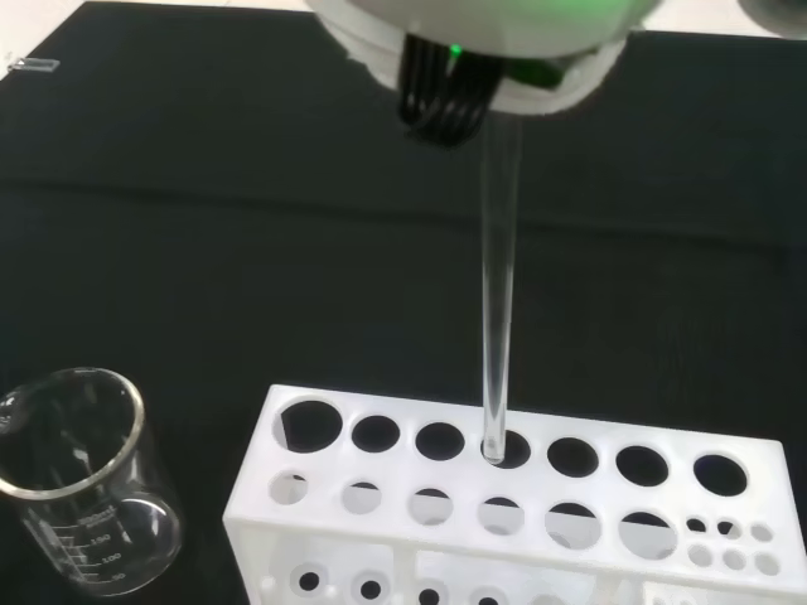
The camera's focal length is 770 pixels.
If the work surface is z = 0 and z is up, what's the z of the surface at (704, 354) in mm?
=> 0 millimetres
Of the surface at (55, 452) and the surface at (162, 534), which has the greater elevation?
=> the surface at (55, 452)
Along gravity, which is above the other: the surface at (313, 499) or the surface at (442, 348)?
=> the surface at (313, 499)
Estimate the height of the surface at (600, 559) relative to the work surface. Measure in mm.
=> 91 millimetres
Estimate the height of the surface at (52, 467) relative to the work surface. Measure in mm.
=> 58 millimetres
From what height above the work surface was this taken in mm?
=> 365 millimetres
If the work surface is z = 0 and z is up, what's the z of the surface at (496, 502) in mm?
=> 85 millimetres
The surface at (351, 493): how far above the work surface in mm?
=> 83 millimetres
